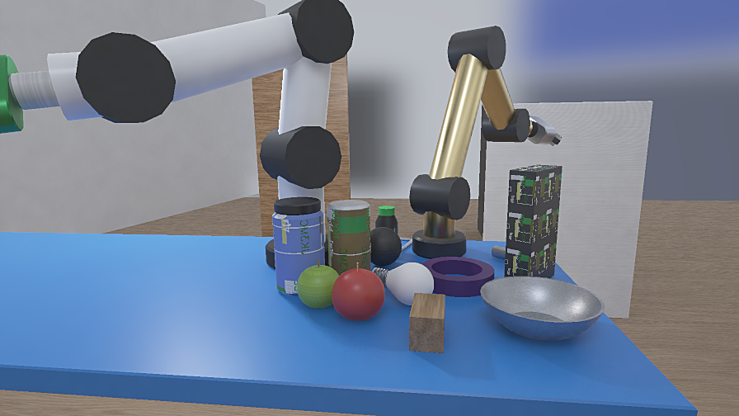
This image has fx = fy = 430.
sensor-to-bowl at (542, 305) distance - 54.1 cm
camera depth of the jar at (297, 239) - 58.7 cm
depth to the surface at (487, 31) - 77.2 cm
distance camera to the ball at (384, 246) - 69.9 cm
